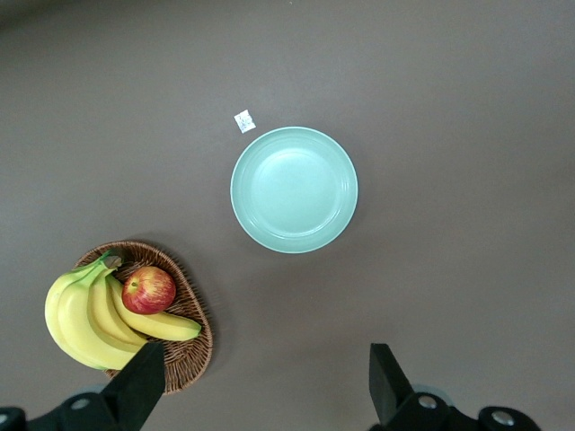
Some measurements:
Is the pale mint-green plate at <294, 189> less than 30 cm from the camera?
No.

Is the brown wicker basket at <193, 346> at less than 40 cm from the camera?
No.

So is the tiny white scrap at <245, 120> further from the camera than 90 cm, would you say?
No.

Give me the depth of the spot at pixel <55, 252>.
Approximately 58.2 cm.

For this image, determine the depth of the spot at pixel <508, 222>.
Approximately 57.4 cm.

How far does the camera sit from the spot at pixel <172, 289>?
Approximately 55.2 cm.

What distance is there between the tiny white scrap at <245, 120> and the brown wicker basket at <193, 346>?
Approximately 39.0 cm.

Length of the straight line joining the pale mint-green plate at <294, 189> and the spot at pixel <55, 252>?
Approximately 41.7 cm.

